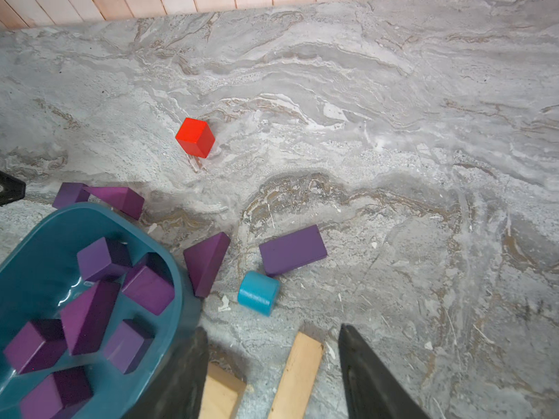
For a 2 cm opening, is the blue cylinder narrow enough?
nope
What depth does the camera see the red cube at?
roughly 27 cm
